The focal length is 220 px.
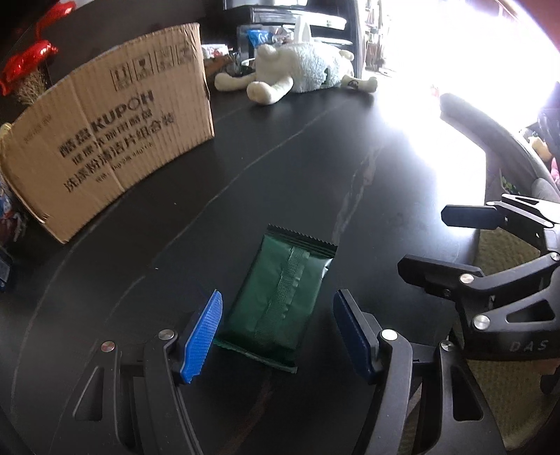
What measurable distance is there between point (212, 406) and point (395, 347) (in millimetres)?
109

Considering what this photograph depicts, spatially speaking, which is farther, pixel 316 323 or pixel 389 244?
pixel 389 244

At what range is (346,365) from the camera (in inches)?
4.41

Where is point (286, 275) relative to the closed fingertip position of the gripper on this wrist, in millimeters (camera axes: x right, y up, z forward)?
(6, 11, 5)

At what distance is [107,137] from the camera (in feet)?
0.450

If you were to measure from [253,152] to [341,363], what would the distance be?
0.711ft

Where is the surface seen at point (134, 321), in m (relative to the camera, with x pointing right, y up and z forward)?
(-0.104, -0.061, 0.123)

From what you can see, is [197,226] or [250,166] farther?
[250,166]

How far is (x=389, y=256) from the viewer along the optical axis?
0.155 meters

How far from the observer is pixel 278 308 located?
0.124 m

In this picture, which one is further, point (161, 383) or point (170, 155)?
point (170, 155)

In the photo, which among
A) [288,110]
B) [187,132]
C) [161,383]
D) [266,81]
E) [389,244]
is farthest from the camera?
[266,81]

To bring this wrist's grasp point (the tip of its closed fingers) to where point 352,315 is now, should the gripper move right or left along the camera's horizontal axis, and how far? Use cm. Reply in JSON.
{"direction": "right", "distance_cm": 3.5}

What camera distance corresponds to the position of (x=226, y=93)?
1.145 feet

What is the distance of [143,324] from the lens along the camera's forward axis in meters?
0.123

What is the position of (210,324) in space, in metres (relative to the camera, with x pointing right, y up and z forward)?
(-0.033, -0.043, 0.097)

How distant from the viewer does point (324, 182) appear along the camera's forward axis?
0.198 meters

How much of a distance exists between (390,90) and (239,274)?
0.609 m

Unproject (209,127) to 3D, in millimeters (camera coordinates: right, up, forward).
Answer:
(-82, 133, 225)

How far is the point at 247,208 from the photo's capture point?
0.179m

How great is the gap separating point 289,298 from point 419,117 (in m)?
0.462

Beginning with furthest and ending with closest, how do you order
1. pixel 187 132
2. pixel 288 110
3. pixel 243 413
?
1. pixel 288 110
2. pixel 187 132
3. pixel 243 413

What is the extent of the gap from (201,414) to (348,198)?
20.5 cm

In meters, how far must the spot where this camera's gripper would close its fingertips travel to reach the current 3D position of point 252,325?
0.025

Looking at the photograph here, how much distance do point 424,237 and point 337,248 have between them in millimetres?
89

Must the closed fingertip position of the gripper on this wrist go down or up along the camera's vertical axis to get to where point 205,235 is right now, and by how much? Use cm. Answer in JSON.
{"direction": "up", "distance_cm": 3.6}

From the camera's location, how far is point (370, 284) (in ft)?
0.465
